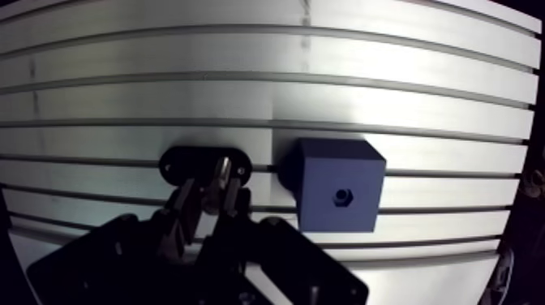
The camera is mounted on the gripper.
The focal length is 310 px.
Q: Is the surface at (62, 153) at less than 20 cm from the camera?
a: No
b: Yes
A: a
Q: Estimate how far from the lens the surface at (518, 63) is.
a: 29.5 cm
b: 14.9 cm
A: a
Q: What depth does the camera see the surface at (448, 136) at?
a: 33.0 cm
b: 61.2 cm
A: a
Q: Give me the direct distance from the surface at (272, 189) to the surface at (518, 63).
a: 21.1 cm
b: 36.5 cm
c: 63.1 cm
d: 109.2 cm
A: b
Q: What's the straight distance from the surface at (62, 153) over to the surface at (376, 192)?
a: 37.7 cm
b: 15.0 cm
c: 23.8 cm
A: a
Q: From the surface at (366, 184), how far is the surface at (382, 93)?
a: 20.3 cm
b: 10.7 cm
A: b
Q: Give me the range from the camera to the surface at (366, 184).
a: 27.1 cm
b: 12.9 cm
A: a
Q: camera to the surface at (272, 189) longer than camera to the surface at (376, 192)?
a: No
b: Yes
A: b
